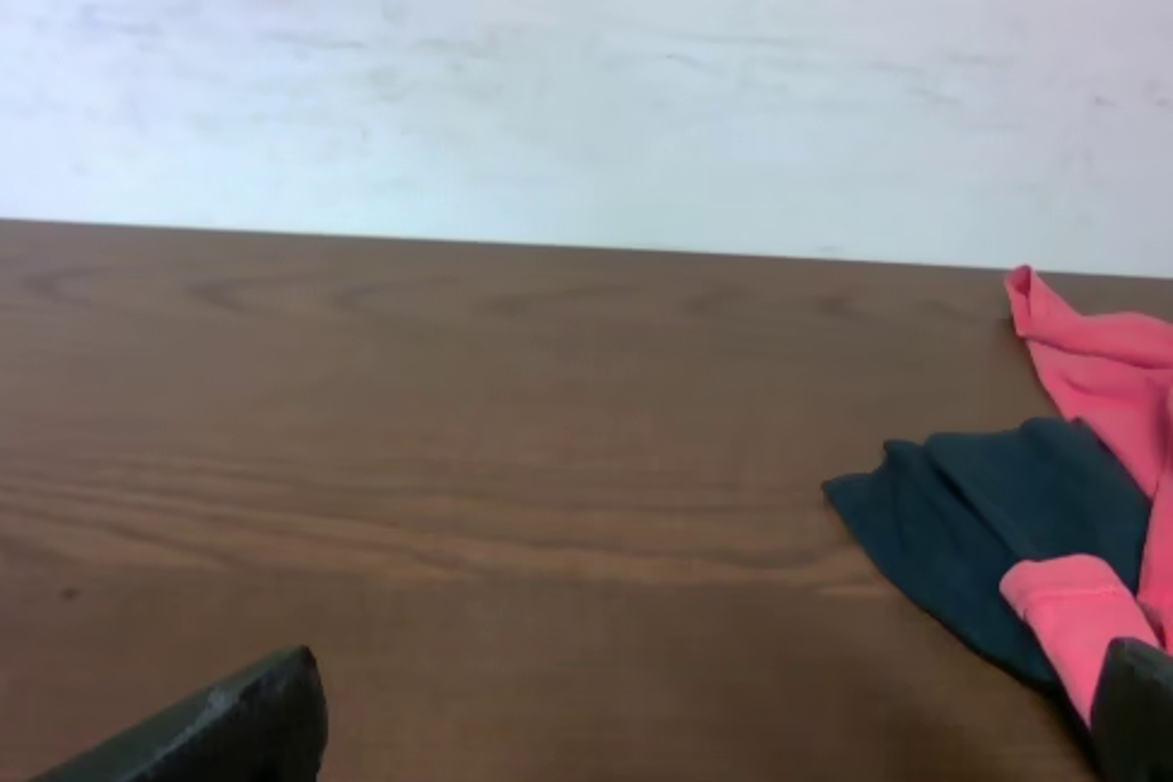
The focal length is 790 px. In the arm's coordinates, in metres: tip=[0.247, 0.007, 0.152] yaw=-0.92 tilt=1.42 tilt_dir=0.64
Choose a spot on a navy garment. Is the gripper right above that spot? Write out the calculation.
Navy garment: at (976, 500)
Going straight down, the gripper lands: below the picture
Offset right in the picture ≈ 0.125 m
Offset up in the picture ≈ 0.212 m
Picture right, in the arm's axes = (cos(yaw), sin(yaw)) = (cos(-0.92), sin(-0.92)) = (0.606, -0.796)
Picture up, in the arm's axes = (-sin(yaw), cos(yaw)) = (0.796, 0.606)
Move = offset right * picture right + offset up * picture up = 0.125 * (0.606, -0.796) + 0.212 * (0.796, 0.606) = (0.245, 0.029) m
New position = tip + move = (0.247, 0.007) + (0.245, 0.029) = (0.492, 0.036) m
Length of the move = sqrt(0.245^2 + 0.029^2) = 0.247 m
Lined up (within 0.02 m)? 0.247 >= 0.02, so no
